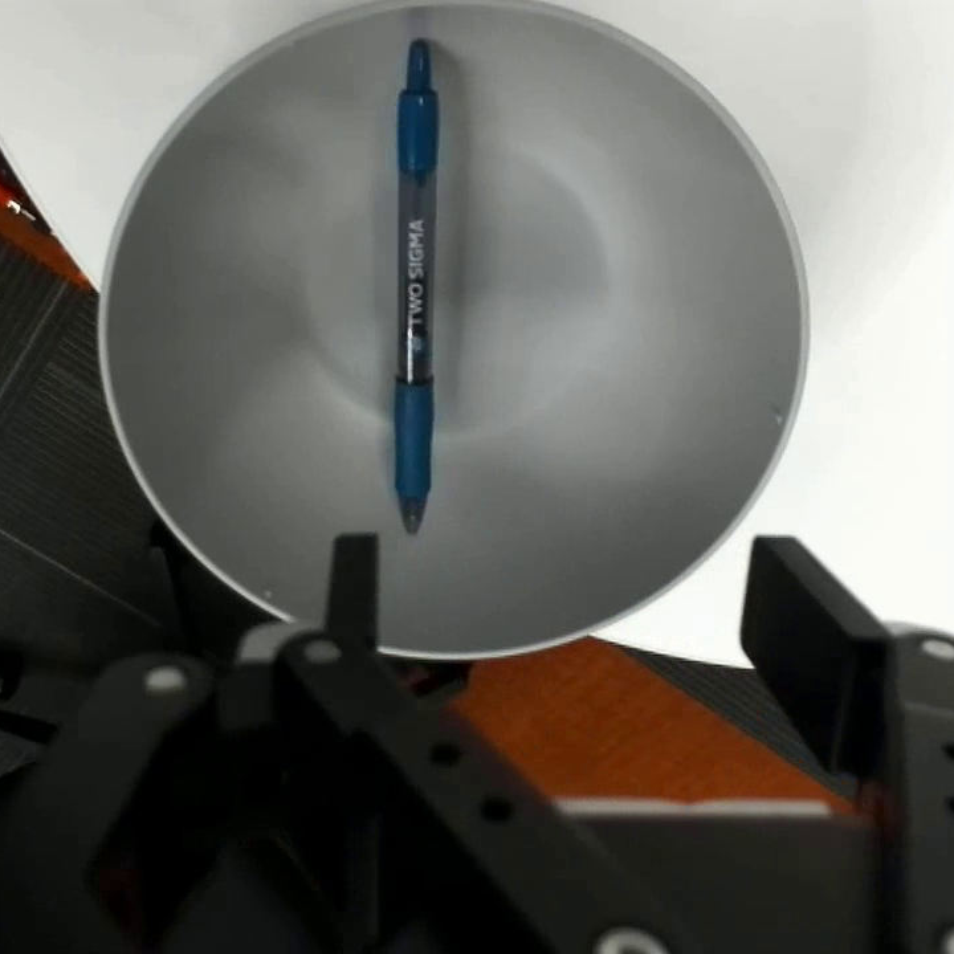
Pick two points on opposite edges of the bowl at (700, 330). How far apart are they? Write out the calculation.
Real size ≈ 16.5 cm
Opposite edges: (98, 329), (806, 329)
Size in pixels = 806 − 98 = 708 px
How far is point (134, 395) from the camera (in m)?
0.247
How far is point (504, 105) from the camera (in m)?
0.258
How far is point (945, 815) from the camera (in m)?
0.086
